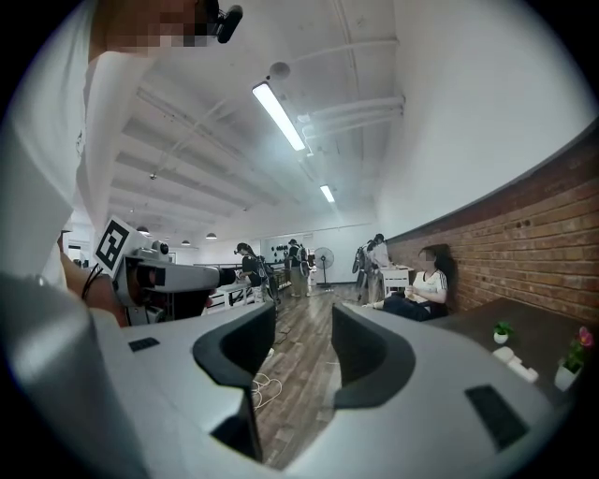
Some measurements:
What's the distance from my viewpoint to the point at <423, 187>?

Measured from the camera, the point at <423, 187> is 1.285 metres away.

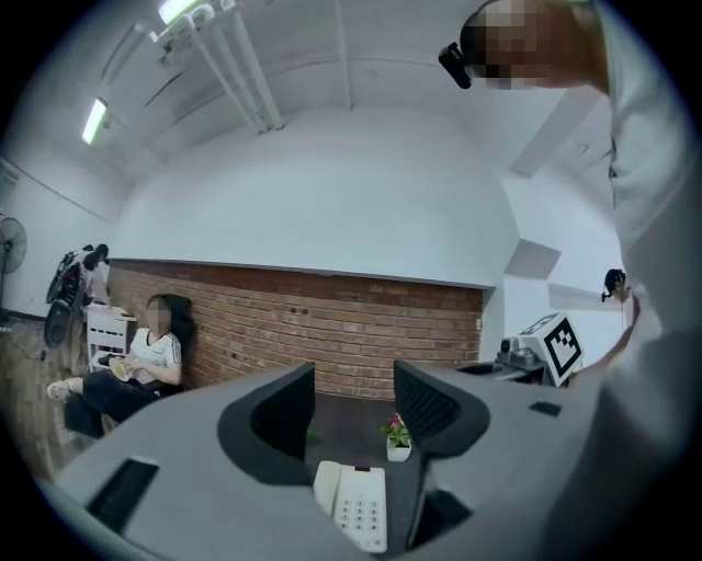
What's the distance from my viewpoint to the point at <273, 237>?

Measured from the camera, the point at <273, 237> is 0.879 metres away.

